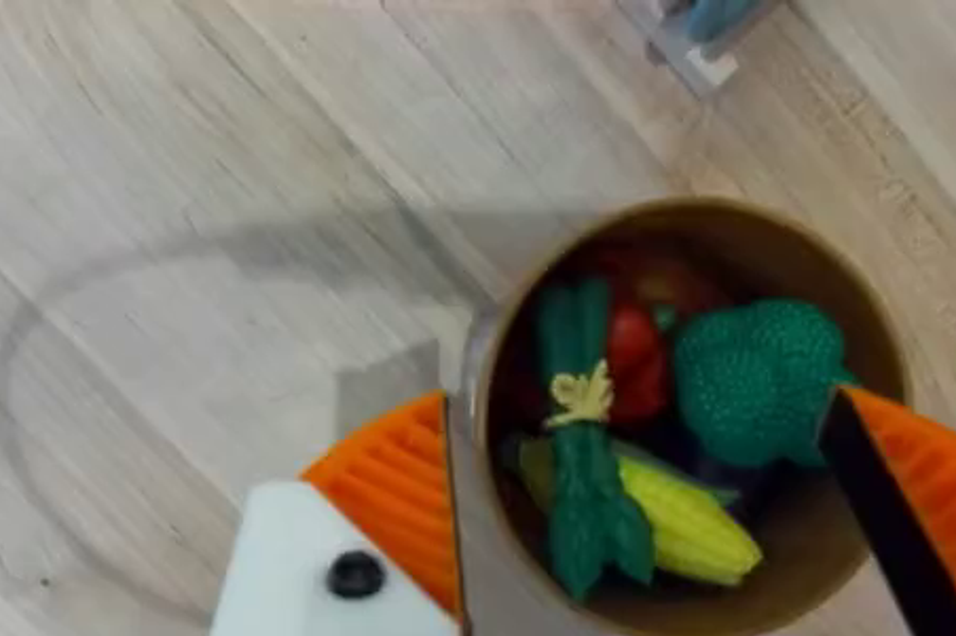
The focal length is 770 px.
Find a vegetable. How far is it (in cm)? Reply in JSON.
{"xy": [762, 370], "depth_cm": 23.0}
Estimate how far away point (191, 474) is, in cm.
31.6
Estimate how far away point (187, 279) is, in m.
0.311
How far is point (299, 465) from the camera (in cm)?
32.0
